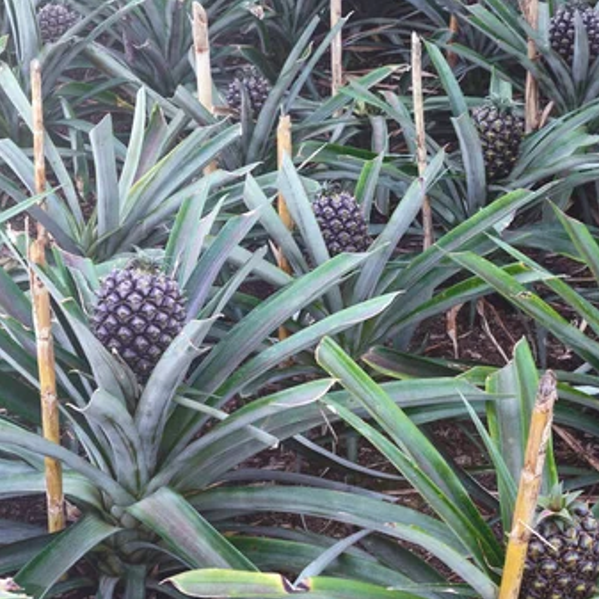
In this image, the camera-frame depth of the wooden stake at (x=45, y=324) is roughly 1.77 m.
